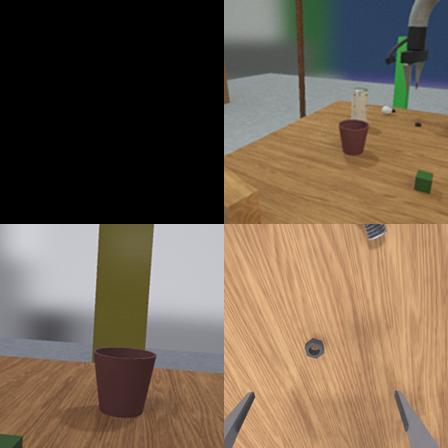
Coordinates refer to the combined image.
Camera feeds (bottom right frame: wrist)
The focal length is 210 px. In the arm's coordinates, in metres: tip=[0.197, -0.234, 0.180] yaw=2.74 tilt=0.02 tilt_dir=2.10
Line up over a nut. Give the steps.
Nut: at (312, 352)
Where the gripper would land: (329, 311)
Error right in the picture ~ -0.021 m
Error up in the picture ~ -0.049 m
Picture right, in the arm's axes = (cos(yaw), sin(yaw)) = (cos(2.74), sin(2.74)) = (-0.920, 0.391)
Picture up, in the arm's axes = (-sin(yaw), cos(yaw)) = (-0.391, -0.920)
Move = error right * picture right + error up * picture up = -0.021 * (-0.920, 0.391) + (-0.049) * (-0.391, -0.920) = (0.038, 0.037) m
Target = tip + move = (0.197, -0.234) + (0.038, 0.037) = (0.235, -0.197) m
Distance to move = sqrt(0.038**2 + 0.037**2) = 0.053 m
Lined up already (within 0.02 m)? 0.053 >= 0.02, so no
